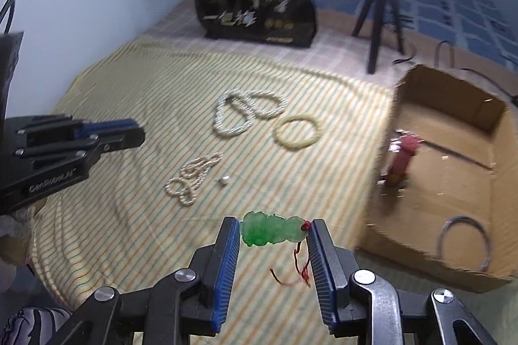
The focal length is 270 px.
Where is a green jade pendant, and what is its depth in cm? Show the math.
Location: (259, 228)
Endpoints: (273, 214), (273, 243)
Apparent size = 243 - 214 = 29 px
Actual size ~ 1.4 cm
Depth = focal length * actual size / apparent size = 270 * 1.4 / 29 = 13.0 cm
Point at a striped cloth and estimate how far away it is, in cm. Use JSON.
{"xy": [115, 230], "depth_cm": 27.8}
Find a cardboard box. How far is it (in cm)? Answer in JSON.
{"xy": [474, 178], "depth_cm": 27.2}
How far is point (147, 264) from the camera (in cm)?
25.1
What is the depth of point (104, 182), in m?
0.319
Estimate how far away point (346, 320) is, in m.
0.067
